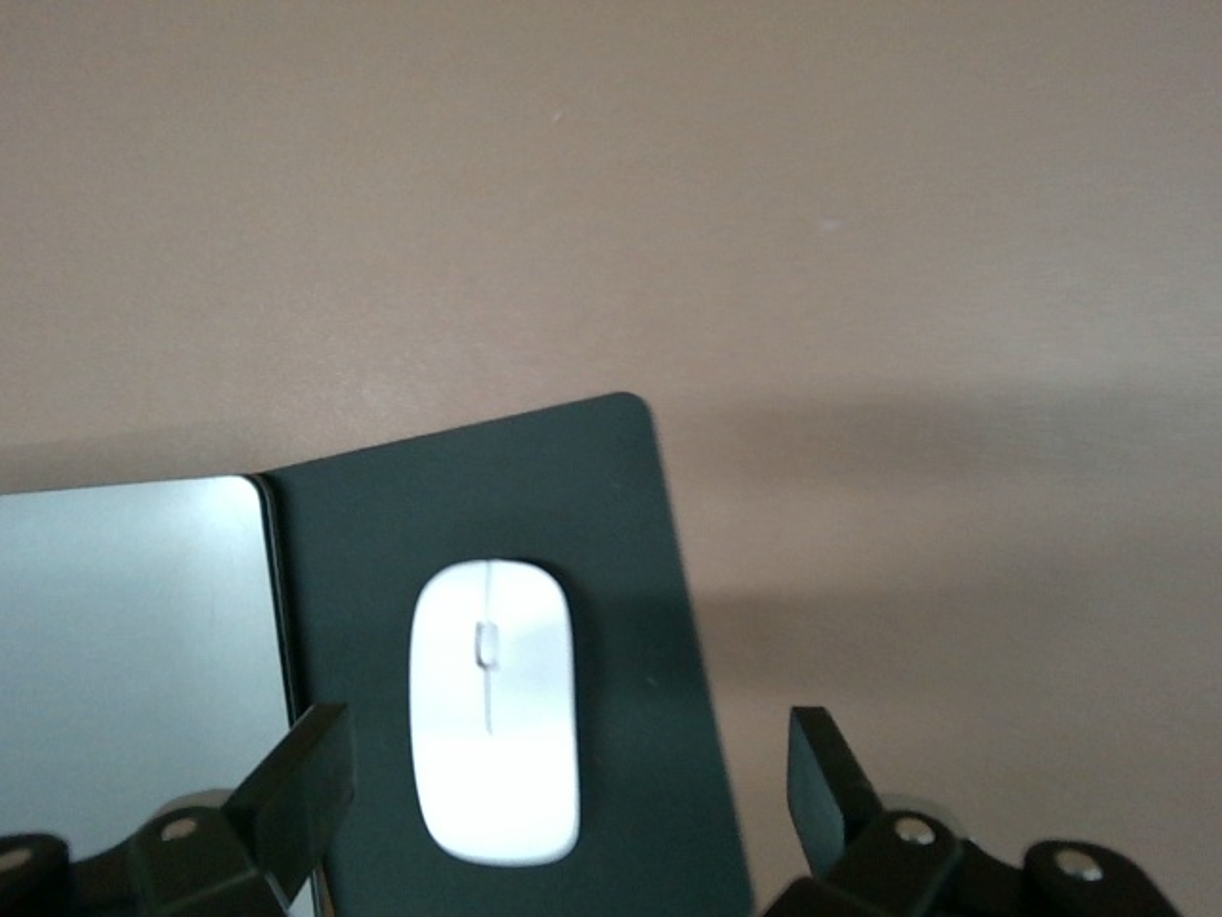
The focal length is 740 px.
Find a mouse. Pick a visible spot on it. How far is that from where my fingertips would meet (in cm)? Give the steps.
Where the fingertips would meet: at (570, 746), depth ≈ 16.4 cm
Mouse: at (489, 658), depth ≈ 25.8 cm
Ahead = object depth − fingertip depth = 25.8 − 16.4 = 9.4 cm
Right of the fingertips ≈ -3.4 cm
Down from the fingertips ≈ 0.4 cm
Total distance = √(ahead² + right² + down²) = √(9.4² + (-3.4)² + 0.4²) = 10.0 cm
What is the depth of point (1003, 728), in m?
0.27
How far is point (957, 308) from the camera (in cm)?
25.9
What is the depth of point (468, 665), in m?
0.26
